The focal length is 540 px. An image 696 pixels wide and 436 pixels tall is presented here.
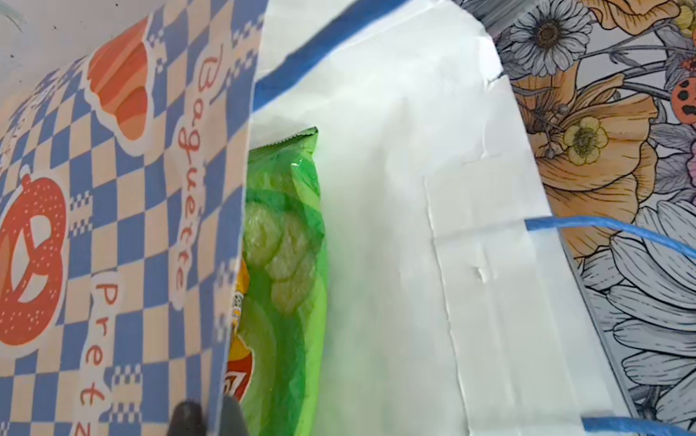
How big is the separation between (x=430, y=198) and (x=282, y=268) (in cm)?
8.7

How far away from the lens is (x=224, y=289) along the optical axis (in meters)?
0.09

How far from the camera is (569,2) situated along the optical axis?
0.89 metres

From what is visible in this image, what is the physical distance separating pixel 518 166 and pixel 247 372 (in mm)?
168

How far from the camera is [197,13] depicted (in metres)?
0.12

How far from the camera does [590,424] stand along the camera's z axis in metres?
0.24

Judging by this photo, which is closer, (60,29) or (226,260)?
(226,260)

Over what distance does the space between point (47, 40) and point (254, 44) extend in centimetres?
39.9

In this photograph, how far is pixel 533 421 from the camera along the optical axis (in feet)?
0.81

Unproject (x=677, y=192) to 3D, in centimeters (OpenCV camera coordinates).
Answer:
(39.0, -4.0, 79.9)

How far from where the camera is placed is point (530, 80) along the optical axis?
0.94 meters

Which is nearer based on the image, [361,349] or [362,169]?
[361,349]

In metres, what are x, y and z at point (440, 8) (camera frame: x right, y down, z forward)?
(0.043, -0.095, 0.270)

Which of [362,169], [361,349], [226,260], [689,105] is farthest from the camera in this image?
[689,105]

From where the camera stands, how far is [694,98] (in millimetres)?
786

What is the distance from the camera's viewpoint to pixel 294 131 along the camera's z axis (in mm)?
330

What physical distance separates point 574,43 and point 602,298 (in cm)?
34.0

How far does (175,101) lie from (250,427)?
0.20 m

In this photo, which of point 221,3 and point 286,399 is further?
point 286,399

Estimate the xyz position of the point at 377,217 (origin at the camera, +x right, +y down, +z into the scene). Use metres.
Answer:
(0.013, -0.002, 0.304)

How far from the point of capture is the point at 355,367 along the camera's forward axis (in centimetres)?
29.1

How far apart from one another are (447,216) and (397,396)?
0.08 metres

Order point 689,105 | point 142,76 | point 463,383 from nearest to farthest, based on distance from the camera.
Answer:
point 142,76, point 463,383, point 689,105
